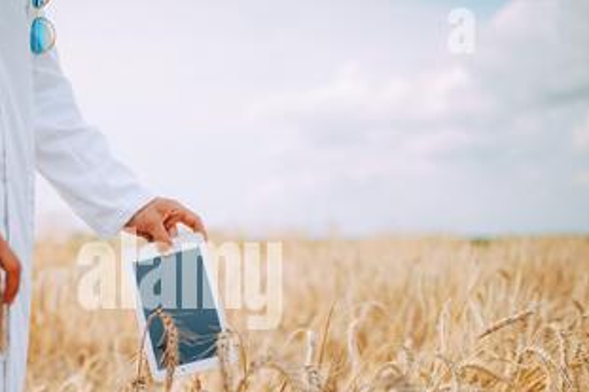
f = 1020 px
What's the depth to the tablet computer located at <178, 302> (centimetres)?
Estimated at 147.4 cm.
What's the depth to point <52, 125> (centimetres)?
Estimated at 151.8 cm.
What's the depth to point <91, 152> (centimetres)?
Estimated at 154.5 cm.
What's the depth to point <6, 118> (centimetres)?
Estimated at 129.2 cm.
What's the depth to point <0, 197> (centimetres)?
Estimated at 129.6 cm.
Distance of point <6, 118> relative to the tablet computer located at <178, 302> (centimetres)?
Around 36.8 cm, point to point.
